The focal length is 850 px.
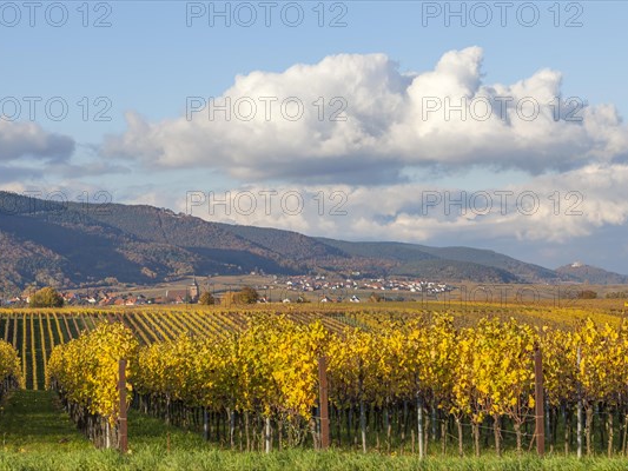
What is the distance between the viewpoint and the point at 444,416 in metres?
46.1

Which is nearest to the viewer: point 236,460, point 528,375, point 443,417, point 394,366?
point 236,460

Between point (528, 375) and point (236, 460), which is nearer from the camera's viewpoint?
point (236, 460)

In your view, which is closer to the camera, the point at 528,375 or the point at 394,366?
the point at 528,375

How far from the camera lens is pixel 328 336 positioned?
3582 centimetres

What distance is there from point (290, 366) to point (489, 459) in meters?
15.7

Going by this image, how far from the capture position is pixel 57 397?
7549 cm

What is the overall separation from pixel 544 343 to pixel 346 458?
24.5 meters

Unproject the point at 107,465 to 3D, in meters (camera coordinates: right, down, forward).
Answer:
(-4.43, 4.95, 18.28)

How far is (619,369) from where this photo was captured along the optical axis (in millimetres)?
34777

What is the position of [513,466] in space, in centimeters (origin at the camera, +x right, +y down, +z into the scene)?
(410, 477, 1762)

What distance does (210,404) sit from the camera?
42709 mm

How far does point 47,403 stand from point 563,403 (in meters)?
46.0

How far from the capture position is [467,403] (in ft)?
119

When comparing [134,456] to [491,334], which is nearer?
[134,456]

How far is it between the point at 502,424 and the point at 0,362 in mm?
37067

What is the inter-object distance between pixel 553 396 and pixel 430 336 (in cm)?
817

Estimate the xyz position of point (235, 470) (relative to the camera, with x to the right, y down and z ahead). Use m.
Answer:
(-1.63, 4.84, 17.54)

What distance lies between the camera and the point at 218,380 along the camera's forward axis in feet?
135

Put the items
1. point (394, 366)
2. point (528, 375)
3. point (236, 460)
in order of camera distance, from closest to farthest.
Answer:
point (236, 460) → point (528, 375) → point (394, 366)

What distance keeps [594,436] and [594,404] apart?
8431 millimetres

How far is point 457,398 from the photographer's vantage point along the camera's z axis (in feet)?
111

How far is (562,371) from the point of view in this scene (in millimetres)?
38007
